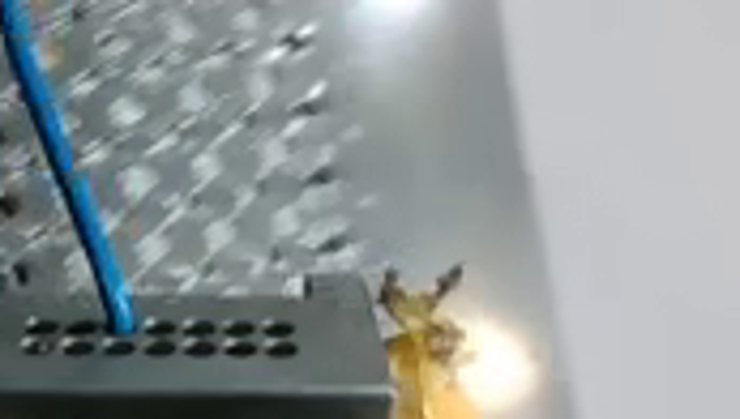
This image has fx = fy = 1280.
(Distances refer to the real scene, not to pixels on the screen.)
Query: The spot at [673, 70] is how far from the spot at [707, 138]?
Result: 23 mm
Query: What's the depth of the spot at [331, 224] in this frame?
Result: 371 mm
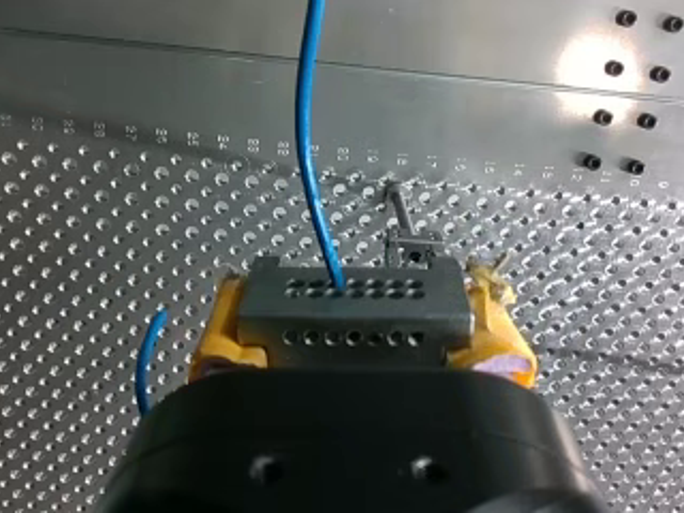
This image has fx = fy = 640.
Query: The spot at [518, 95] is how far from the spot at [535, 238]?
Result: 102 mm
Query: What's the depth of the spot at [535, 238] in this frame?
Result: 453 mm
